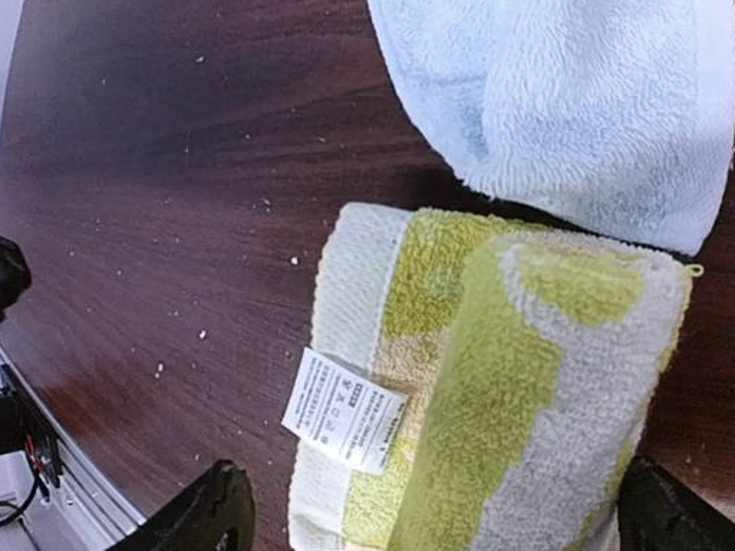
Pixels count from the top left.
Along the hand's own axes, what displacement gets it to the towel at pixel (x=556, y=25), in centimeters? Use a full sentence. Move 2.9 centimeters to the right, 8.9 centimeters up and 5.1 centimeters forward.
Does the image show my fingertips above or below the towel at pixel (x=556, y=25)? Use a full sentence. The fingertips appear below the towel at pixel (x=556, y=25) in the image.
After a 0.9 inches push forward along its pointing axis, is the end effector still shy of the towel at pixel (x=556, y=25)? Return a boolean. True
